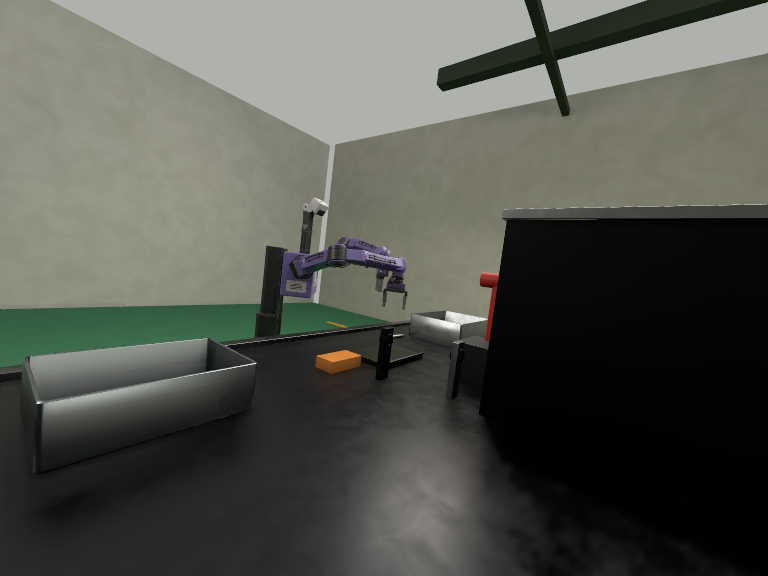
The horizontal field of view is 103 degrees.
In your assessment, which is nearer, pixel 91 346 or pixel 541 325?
pixel 541 325

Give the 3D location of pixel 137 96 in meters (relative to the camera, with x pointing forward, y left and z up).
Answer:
(4.986, 3.980, 3.092)

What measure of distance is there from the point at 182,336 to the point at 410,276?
416.9 cm

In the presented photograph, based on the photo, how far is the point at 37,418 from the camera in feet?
1.456

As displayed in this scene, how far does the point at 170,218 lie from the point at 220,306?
1.846 meters

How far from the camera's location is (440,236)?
6143mm

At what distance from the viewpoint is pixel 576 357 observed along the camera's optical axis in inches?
27.31

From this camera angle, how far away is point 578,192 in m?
4.735

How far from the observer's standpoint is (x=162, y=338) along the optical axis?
148.07 inches

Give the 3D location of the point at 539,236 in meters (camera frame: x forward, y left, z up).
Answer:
(0.745, -0.375, 0.124)

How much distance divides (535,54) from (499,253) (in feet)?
9.191

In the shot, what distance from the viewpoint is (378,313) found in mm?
7057

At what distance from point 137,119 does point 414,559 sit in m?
6.884

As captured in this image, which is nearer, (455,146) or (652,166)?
(652,166)

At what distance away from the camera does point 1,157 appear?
4012 mm

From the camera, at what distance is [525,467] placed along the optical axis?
615 mm

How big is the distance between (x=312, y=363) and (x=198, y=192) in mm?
6165

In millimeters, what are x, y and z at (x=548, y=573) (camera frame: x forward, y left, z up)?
(393, -209, -363)

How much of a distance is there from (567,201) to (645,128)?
4.148 feet

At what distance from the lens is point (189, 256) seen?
5893mm

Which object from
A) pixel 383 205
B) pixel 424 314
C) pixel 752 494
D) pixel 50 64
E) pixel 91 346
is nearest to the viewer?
pixel 752 494

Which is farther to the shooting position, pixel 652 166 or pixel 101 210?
pixel 101 210

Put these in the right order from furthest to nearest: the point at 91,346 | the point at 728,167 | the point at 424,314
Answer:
the point at 728,167
the point at 91,346
the point at 424,314
